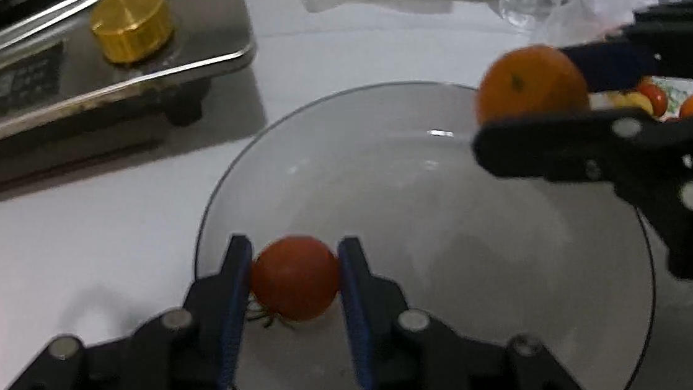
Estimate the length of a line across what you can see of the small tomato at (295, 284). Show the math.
Physical size: about 2.6 cm
Endpoints: (295, 235), (295, 322)
Size in pixels = 322 - 235 = 87 px
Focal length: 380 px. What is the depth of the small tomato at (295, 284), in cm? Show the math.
Distance from the camera = focal length * physical size / size in pixels = 380 * 2.6 / 87 = 11.4 cm
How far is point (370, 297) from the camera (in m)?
0.087
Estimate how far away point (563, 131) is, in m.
0.077
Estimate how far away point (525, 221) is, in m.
0.142
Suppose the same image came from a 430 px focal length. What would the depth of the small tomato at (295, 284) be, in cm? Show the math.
Distance from the camera = focal length * physical size / size in pixels = 430 * 2.6 / 87 = 12.9 cm
